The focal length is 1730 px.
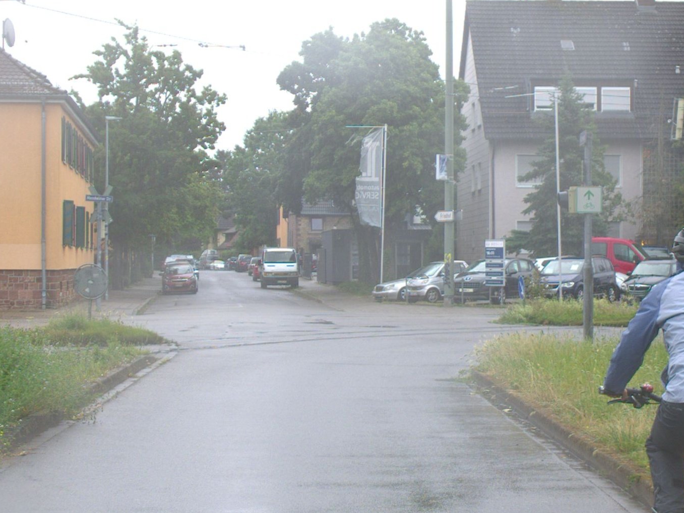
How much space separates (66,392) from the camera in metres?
15.1

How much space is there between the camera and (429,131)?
233ft

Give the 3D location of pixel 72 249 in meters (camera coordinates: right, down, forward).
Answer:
(-8.54, -0.21, 54.66)

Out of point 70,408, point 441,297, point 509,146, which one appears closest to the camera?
point 70,408

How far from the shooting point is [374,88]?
7334 cm

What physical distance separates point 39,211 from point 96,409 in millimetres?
39447

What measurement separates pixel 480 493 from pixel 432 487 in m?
0.49

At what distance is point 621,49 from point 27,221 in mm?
34834

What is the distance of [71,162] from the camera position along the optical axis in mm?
54643

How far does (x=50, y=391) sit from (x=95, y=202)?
167ft

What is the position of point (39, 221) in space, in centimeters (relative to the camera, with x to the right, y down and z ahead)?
(-958, -108, 5457)

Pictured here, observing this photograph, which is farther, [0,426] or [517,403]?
[517,403]

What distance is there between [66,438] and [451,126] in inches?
2258

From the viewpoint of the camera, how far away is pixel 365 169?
72.3 metres

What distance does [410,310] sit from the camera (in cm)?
5607

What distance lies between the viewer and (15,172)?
179ft

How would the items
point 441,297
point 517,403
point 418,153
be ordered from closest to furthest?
point 517,403
point 441,297
point 418,153

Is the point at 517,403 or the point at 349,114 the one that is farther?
the point at 349,114

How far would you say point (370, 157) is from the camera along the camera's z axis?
7443 centimetres

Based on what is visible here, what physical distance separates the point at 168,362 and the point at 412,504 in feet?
50.1

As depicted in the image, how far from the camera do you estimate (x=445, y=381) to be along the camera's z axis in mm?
22885

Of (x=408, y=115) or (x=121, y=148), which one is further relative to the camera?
(x=121, y=148)

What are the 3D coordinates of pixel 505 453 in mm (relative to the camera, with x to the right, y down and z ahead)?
(1342, 1609, 14209)
